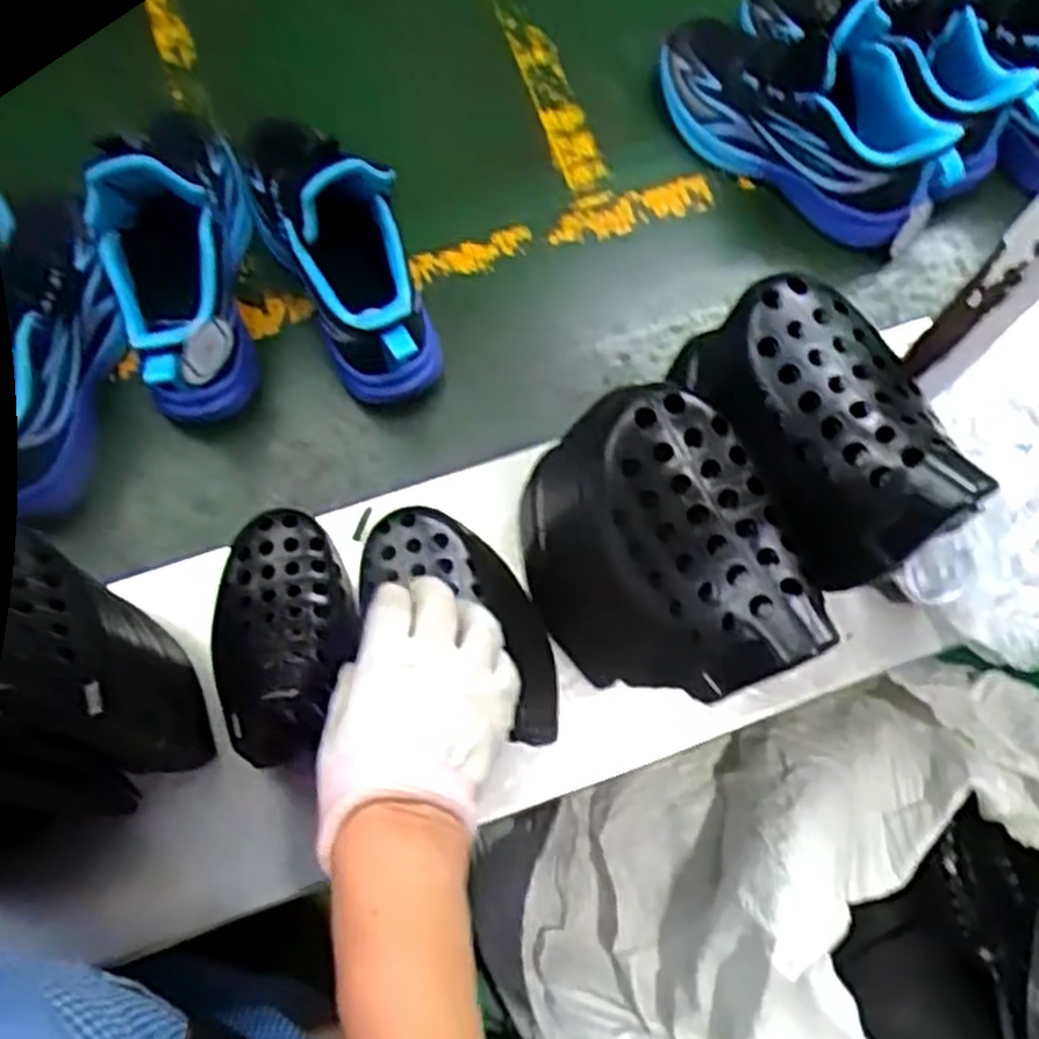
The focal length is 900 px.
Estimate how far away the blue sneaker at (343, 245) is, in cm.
65.2
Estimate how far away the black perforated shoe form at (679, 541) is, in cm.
53.4
